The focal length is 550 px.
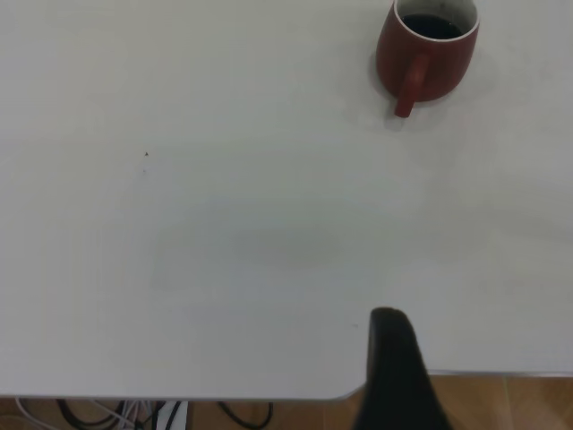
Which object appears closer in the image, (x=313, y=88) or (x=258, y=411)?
(x=313, y=88)

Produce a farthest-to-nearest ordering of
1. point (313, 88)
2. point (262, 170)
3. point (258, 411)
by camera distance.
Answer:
point (258, 411) > point (313, 88) > point (262, 170)

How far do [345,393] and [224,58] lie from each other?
38.2 cm

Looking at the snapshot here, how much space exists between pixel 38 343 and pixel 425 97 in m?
0.43

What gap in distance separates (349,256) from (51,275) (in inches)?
10.84

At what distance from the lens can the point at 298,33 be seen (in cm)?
63.2

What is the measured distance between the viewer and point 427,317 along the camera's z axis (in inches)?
19.18

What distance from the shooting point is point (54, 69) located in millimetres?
613

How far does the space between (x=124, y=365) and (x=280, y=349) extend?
134mm

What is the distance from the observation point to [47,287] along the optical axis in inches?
19.82

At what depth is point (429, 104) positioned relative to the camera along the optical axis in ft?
1.93

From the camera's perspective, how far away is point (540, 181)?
0.55 meters

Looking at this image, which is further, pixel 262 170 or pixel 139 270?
pixel 262 170

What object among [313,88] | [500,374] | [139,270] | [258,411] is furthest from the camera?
[258,411]

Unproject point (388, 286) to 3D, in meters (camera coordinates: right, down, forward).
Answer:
(0.087, 0.059, 0.500)

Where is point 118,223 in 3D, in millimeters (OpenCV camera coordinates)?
(-167, 2, 530)

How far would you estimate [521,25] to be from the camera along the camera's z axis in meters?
0.63

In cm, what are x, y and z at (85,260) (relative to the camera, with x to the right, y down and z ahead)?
(-19.3, 3.6, 51.4)

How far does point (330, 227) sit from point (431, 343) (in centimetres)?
13.8

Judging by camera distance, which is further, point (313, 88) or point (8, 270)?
point (313, 88)

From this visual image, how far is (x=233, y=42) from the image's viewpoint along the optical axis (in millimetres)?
627

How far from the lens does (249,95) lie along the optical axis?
0.59m

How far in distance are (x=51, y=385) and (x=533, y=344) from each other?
41.1 centimetres
